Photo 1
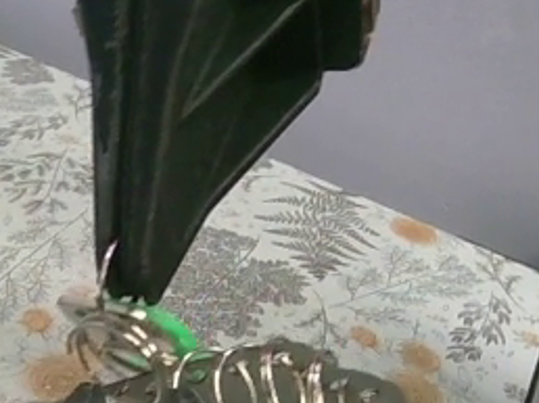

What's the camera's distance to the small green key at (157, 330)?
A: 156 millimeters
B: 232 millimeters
A: 156 millimeters
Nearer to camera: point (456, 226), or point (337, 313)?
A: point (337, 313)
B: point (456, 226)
A: point (337, 313)
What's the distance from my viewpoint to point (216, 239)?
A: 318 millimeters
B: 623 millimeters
B: 623 millimeters
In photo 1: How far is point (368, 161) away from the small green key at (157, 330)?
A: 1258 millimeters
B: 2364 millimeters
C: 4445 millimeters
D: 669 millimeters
D: 669 millimeters
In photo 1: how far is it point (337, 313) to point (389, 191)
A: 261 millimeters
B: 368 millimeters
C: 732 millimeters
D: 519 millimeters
A: 261 millimeters
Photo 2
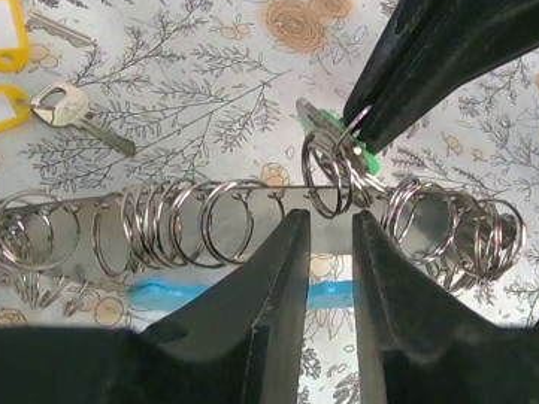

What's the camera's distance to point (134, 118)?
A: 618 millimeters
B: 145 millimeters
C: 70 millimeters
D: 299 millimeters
D: 299 millimeters
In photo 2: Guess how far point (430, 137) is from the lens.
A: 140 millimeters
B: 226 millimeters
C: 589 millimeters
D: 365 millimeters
D: 365 millimeters
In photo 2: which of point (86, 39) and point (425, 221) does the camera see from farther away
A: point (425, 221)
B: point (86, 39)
B: point (86, 39)
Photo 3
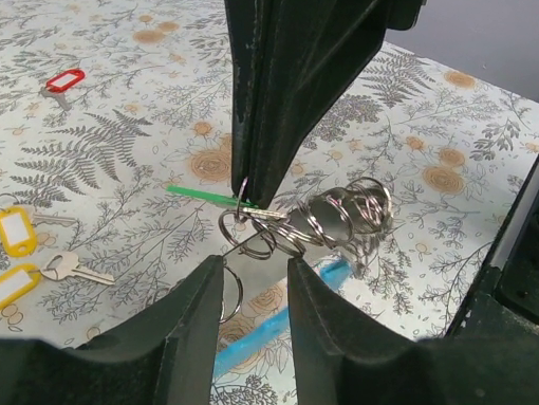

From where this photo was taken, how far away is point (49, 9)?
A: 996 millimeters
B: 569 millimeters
B: 569 millimeters
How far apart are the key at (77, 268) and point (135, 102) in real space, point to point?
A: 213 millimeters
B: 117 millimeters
A: 213 millimeters
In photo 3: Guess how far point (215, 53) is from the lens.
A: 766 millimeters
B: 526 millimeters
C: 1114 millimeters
B: 526 millimeters
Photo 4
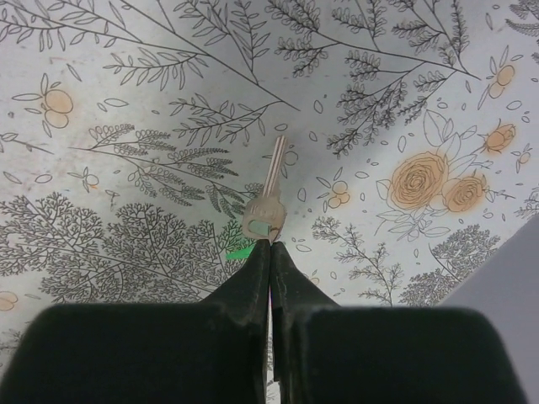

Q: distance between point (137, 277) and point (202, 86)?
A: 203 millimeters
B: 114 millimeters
B: 114 millimeters
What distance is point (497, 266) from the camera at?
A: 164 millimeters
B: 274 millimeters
B: 274 millimeters
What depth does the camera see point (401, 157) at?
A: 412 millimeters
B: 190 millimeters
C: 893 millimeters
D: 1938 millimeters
B: 190 millimeters
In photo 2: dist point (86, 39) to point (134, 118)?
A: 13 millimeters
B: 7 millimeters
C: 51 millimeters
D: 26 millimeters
C: 51 millimeters
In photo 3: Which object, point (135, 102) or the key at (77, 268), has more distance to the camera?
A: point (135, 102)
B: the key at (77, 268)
A: point (135, 102)
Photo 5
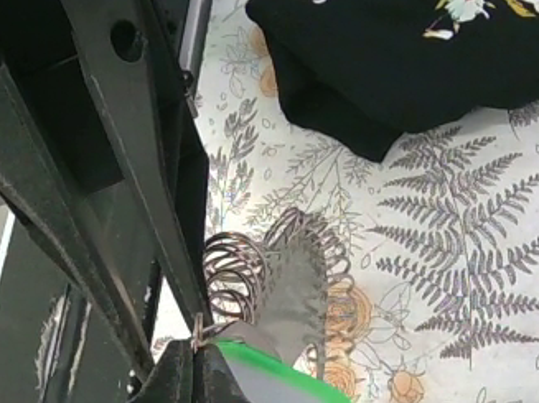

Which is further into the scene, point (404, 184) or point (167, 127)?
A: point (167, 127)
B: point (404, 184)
B: point (404, 184)
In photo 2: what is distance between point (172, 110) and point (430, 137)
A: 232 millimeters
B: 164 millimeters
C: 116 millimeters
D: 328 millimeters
B: 164 millimeters
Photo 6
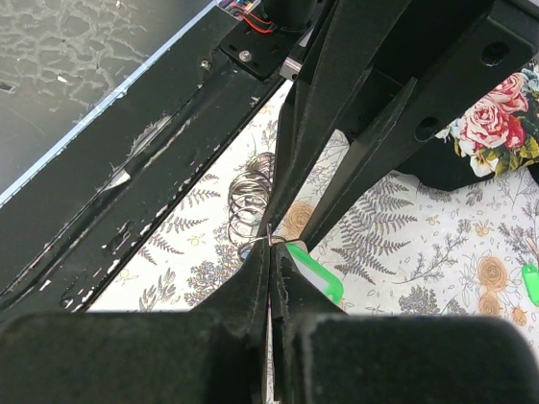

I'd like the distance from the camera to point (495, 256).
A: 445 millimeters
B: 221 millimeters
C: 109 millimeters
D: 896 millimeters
A: 445 millimeters
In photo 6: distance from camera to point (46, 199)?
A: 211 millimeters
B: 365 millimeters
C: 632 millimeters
B: 365 millimeters
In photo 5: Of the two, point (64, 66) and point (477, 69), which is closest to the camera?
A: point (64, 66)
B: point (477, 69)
A: point (64, 66)
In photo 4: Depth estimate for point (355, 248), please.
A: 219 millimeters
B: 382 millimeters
A: 219 millimeters
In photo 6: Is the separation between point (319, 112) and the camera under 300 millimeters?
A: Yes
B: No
A: Yes
